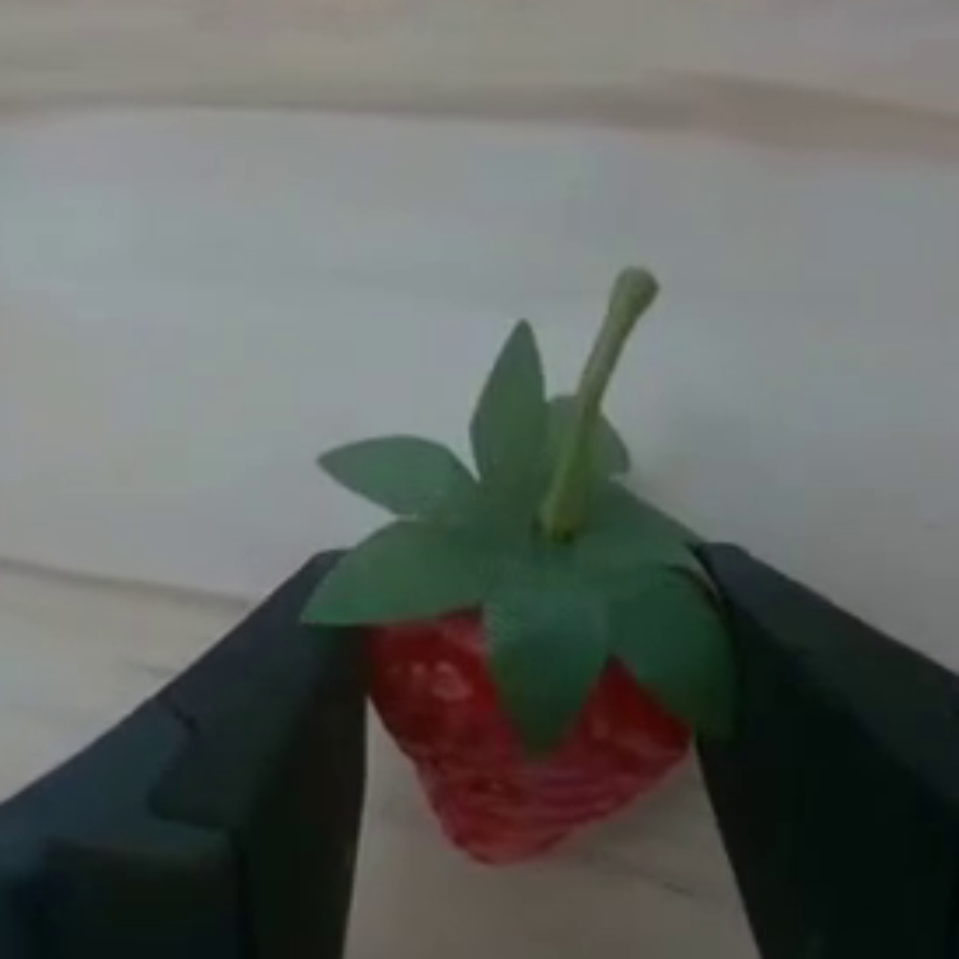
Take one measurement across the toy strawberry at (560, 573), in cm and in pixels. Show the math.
Real size ≈ 3.3 cm
Edge pixels: (473, 438), (681, 758)
Size in pixels = sqrt((681 - 473)^2 + (758 - 438)^2) = 382 px
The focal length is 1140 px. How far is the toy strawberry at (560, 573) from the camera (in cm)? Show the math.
Distance = focal length * real size / size in pixels = 1140 * 3.3 / 382 = 9.8 cm
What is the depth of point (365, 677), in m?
0.094
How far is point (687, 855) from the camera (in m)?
0.111
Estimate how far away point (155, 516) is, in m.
0.135
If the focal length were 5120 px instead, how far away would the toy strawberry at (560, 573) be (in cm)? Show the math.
Distance = focal length * real size / size in pixels = 5120 * 3.3 / 382 = 44.2 cm
